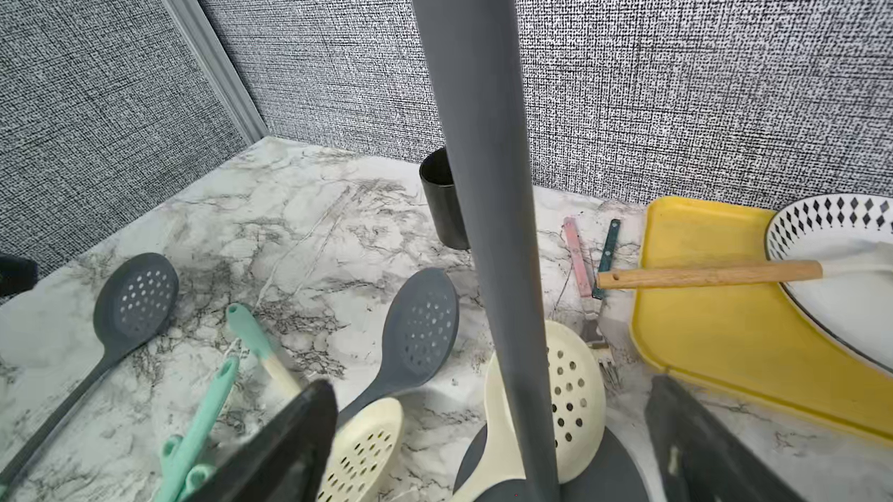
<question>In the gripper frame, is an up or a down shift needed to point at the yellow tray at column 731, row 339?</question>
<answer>Down</answer>
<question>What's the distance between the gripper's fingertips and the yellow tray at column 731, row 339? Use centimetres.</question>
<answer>32.0 centimetres</answer>
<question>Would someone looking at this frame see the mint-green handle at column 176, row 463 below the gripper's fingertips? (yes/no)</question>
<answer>Yes</answer>
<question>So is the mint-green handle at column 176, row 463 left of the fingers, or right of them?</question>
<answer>Left</answer>
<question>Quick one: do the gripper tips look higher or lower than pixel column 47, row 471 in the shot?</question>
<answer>Higher</answer>
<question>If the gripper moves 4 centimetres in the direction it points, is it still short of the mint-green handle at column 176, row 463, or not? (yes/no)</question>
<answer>Yes</answer>
